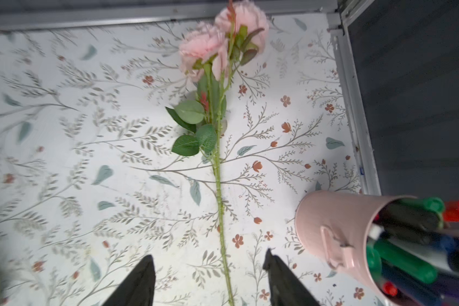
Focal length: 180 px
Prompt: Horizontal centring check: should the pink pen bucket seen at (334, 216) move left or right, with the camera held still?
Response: left

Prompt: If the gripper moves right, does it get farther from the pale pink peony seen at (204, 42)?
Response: yep

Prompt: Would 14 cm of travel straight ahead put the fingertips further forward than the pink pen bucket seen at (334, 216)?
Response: yep

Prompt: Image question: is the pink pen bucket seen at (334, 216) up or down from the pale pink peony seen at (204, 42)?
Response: down

